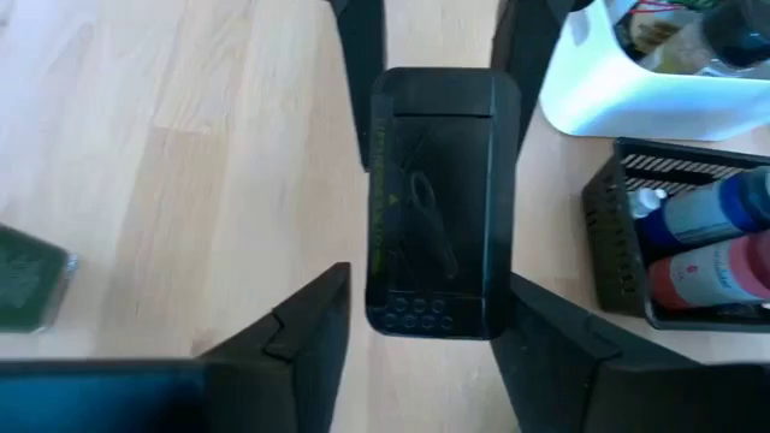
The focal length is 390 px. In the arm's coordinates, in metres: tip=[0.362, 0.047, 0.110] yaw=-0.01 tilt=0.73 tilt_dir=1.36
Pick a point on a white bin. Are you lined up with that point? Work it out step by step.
White bin: at (626, 102)
Spot straight below the gripper: (420, 280)
Error right in the image ≈ 0.163 m
Error up in the image ≈ 0.135 m
Image right, in the arm's axes = (cos(yaw), sin(yaw)) = (cos(-0.01), sin(-0.01)) = (1.000, -0.010)
Image up, in the arm's axes = (-sin(yaw), cos(yaw)) = (0.010, 1.000)
Move = error right · image right + error up · image up = 0.163 · (1.000, -0.010) + 0.135 · (0.010, 1.000) = (0.164, 0.133) m
New position = tip + move = (0.362, 0.047) + (0.164, 0.133) = (0.526, 0.180) m
Length of the move = √(0.164² + 0.133²) = 0.211 m
Lined up (within 0.02 m)? 0.211 ≥ 0.02, so no
